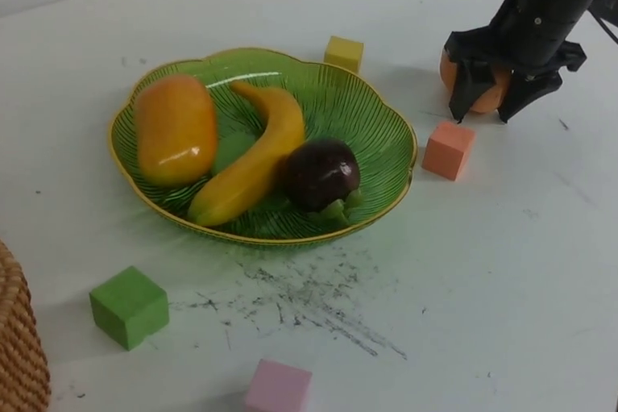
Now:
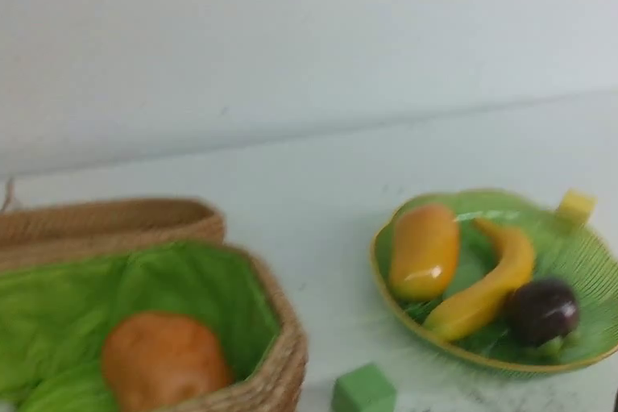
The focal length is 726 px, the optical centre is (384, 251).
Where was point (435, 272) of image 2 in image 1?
[193, 150]
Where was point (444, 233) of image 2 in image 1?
[194, 106]
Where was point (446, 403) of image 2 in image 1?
[229, 290]
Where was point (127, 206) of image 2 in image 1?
out of view
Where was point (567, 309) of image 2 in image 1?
[345, 168]
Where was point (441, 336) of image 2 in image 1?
[209, 222]
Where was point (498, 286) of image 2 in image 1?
[266, 156]
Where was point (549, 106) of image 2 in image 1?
out of view
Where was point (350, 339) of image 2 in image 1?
[109, 242]
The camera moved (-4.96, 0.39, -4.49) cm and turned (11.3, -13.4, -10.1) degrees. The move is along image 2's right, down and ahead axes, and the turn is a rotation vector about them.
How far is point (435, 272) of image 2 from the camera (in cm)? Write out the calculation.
Match in image 1: (193, 150)
Lens distortion: small
With the camera's turn undone = (193, 150) rotated by (-11.3, 13.4, 10.1) degrees = (375, 279)
Parallax in x = 375 − 435 = -60 px
Pixels from centre = 375 − 384 = -9 px
Depth = (focal length × move right − pixels from centre × move ahead) ÷ parallax = (726 × (-4.96) − (-9) × (-4.49)) ÷ (-60) = (-3600.96 − 40.41) ÷ (-60) = -3641.37 ÷ (-60) = 60.7 cm
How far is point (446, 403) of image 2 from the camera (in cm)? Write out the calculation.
Match in image 1: (229, 290)
Lens distortion: small
With the camera's turn undone = (229, 290) rotated by (-11.3, 13.4, 10.1) degrees = (382, 421)
Parallax in x = 382 − 446 = -64 px
Pixels from centre = 382 − 384 = -2 px
Depth = (focal length × move right − pixels from centre × move ahead) ÷ parallax = (726 × (-4.96) − (-2) × (-4.49)) ÷ (-64) = (-3600.96 − 8.98) ÷ (-64) = -3609.94 ÷ (-64) = 56.4 cm
